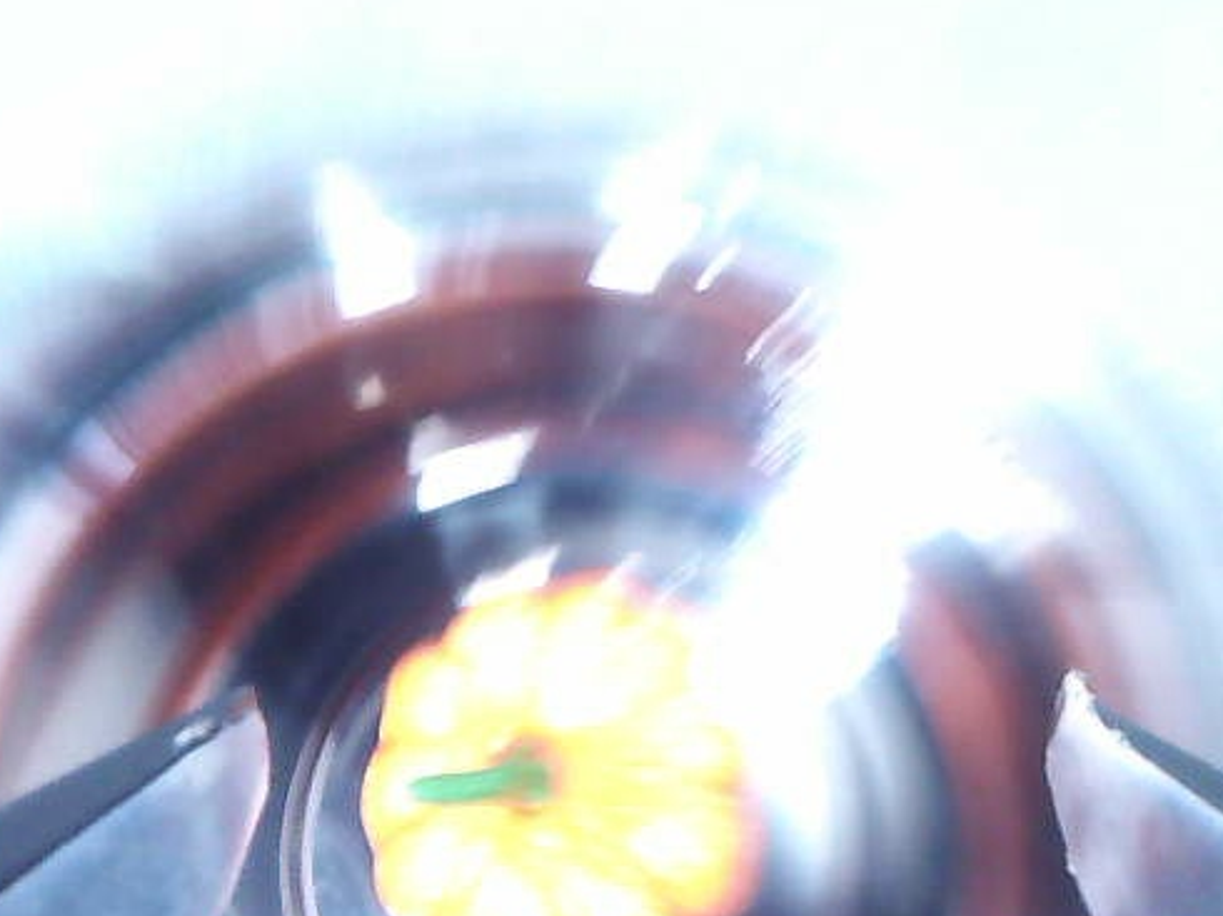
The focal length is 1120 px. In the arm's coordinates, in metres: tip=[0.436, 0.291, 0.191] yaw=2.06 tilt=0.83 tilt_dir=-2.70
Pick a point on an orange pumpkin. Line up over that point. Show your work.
Orange pumpkin: pixel (552, 782)
Going straight down, the gripper lands at: (630, 834)
Offset right in the image ~ -0.014 m
Offset up in the image ~ 0.008 m
Image right, in the arm's axes = (cos(yaw), sin(yaw)) = (cos(2.06), sin(2.06)) = (-0.470, 0.883)
Image up, in the arm's axes = (-sin(yaw), cos(yaw)) = (-0.883, -0.470)
Move = offset right * image right + offset up * image up = -0.014 * (-0.470, 0.883) + 0.008 * (-0.883, -0.470) = (0.000, -0.016) m
Target = tip + move = (0.436, 0.291) + (0.000, -0.016) = (0.436, 0.275) m
Distance to move = sqrt(0.000**2 + (-0.016)**2) = 0.016 m
Lined up before moving (within 0.02 m)? 0.016 < 0.02, so yes
